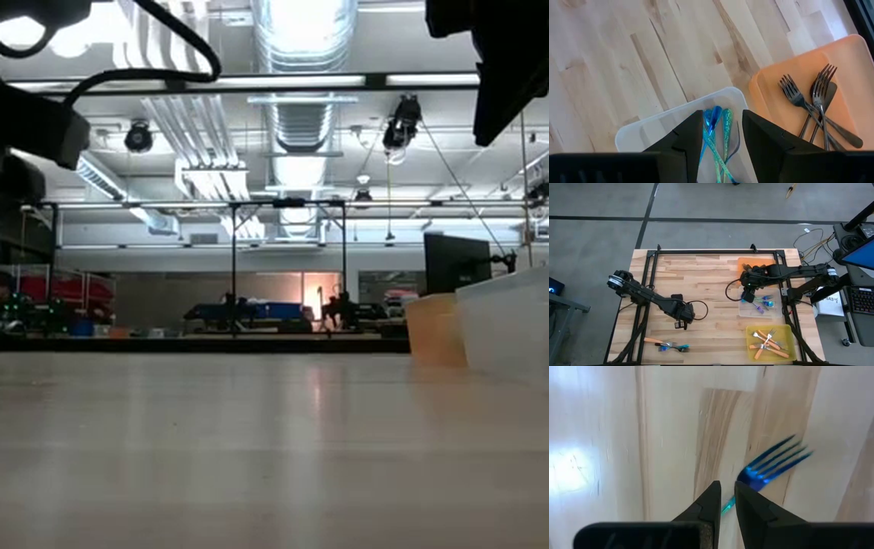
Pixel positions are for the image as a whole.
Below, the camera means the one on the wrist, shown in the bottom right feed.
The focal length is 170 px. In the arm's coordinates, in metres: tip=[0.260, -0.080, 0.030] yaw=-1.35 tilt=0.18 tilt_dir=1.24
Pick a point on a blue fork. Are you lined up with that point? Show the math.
Blue fork: pixel (772, 462)
Spot straight below the gripper: (731, 468)
Offset right in the image ≈ 0.034 m
Offset up in the image ≈ 0.007 m
Image right, in the arm's axes = (cos(yaw), sin(yaw)) = (cos(-1.35), sin(-1.35)) = (0.219, -0.976)
Image up, in the arm's axes = (-sin(yaw), cos(yaw)) = (0.976, 0.219)
Move = offset right × image right + offset up × image up = 0.034 × (0.219, -0.976) + 0.007 × (0.976, 0.219) = (0.014, -0.032) m
Target = tip + move = (0.260, -0.080) + (0.014, -0.032) = (0.274, -0.112) m
Length of the move = √(0.014² + (-0.032)²) = 0.035 m
Lined up (within 0.02 m)? 0.035 ≥ 0.02, so no
